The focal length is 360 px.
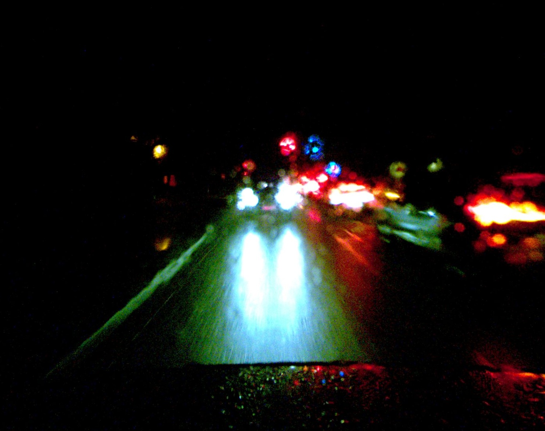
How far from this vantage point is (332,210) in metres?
13.6

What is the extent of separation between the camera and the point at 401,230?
718 centimetres

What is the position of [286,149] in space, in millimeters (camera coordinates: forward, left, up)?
(48894, -1953, 9020)

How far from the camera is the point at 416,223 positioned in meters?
6.43

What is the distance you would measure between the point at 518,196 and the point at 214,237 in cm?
793

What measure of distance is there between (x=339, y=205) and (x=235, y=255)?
258 inches

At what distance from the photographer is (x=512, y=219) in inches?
172

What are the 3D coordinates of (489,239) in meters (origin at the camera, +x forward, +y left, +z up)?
(4.57, -2.72, -0.30)

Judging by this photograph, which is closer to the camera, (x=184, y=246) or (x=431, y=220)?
(x=431, y=220)

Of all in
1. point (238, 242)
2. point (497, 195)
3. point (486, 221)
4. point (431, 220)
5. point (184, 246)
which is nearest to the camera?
point (486, 221)

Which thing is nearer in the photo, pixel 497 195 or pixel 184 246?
pixel 497 195

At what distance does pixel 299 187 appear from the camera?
3125 cm

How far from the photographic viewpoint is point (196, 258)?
8048 millimetres

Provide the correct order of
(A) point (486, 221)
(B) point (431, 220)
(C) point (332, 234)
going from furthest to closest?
(C) point (332, 234)
(B) point (431, 220)
(A) point (486, 221)

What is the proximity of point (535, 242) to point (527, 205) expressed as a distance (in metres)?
0.44

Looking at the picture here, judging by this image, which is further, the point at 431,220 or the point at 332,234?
the point at 332,234

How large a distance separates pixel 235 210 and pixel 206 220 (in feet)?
11.3

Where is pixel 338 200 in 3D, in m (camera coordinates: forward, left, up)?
(13.64, -2.49, 0.56)

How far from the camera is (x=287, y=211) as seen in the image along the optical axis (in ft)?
48.5

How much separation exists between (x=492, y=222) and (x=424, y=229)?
1.76 meters

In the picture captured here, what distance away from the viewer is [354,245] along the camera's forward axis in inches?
346

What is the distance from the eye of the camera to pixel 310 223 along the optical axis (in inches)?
526

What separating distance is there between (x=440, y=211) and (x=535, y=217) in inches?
65.6
